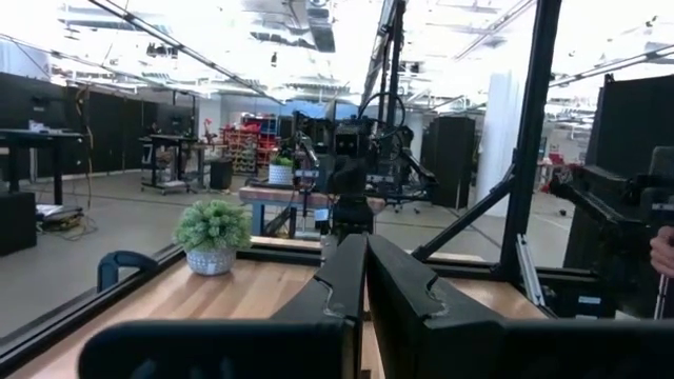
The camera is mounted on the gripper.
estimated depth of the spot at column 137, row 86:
5.0 metres.
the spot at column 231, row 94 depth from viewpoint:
5.0 metres.
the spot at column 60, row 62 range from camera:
4.4 metres.
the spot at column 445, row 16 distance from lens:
4.1 metres.
